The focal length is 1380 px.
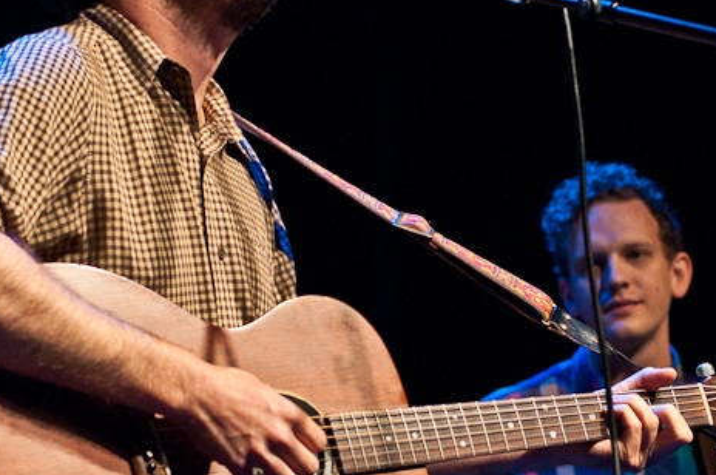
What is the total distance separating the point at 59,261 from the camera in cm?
225

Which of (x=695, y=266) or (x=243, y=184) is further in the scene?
(x=695, y=266)

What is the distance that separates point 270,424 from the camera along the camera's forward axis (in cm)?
214

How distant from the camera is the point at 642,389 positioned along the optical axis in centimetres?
282

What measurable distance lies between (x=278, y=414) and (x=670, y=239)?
2931 millimetres

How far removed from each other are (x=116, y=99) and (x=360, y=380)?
2.16ft

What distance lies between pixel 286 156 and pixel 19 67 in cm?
93

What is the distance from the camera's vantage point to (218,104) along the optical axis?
2.72m

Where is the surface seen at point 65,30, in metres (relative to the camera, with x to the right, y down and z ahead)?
(-0.52, -0.37, 2.49)

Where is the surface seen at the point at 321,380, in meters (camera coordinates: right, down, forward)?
(-0.06, 0.25, 2.44)

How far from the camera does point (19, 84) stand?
221 centimetres

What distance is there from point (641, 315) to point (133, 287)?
270cm

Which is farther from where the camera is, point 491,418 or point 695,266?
point 695,266

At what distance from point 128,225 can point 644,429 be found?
1.10m

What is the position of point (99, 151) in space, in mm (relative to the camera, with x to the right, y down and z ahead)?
(-430, -142, 2306)

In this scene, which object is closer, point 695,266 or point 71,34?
point 71,34

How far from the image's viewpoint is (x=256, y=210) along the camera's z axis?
268 cm

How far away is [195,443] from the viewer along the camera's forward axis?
2128 millimetres

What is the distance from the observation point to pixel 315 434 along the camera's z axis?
2217mm

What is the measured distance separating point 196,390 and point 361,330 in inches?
20.4

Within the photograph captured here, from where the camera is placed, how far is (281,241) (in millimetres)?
2826
